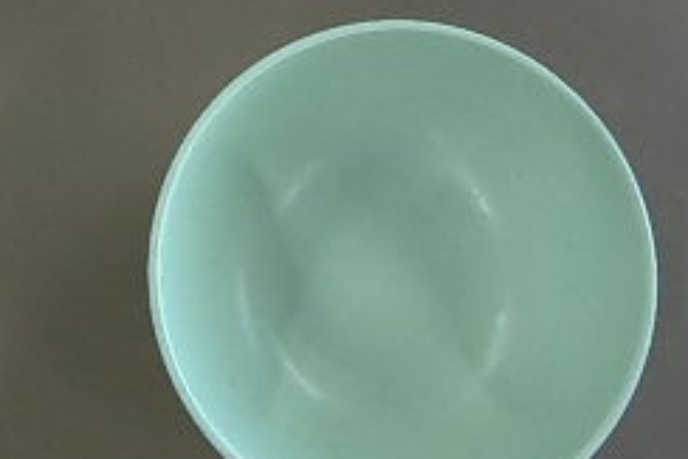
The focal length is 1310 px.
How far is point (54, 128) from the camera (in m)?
0.40
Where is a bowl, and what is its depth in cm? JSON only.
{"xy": [401, 249], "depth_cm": 39.7}
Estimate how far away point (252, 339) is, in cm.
38.3
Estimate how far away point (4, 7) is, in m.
0.40
